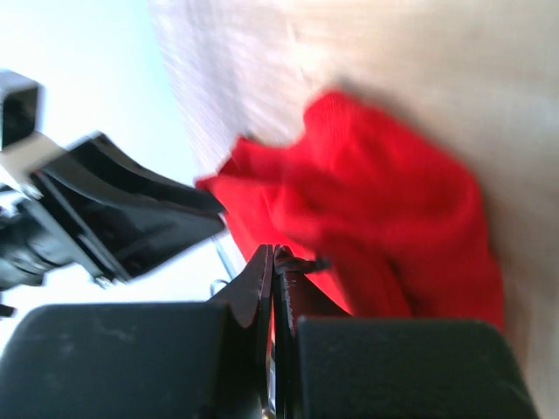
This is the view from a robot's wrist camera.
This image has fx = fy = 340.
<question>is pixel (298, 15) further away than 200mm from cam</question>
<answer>Nope.</answer>
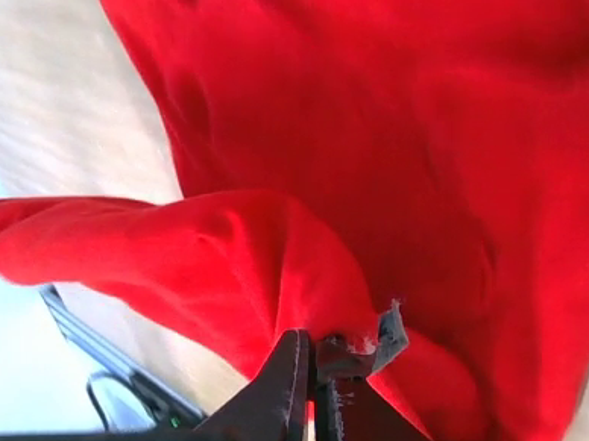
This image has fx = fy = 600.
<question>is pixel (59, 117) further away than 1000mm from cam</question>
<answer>Nope.</answer>
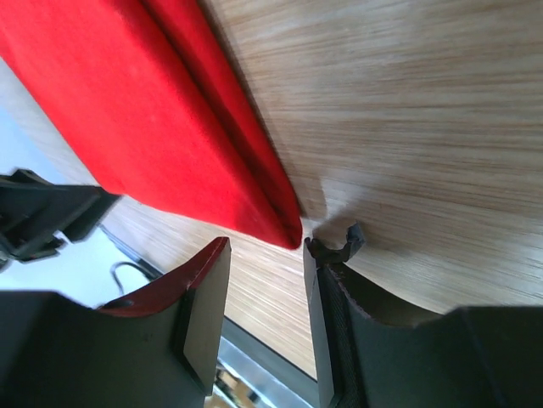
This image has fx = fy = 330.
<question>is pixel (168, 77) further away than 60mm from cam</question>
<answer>Yep.</answer>
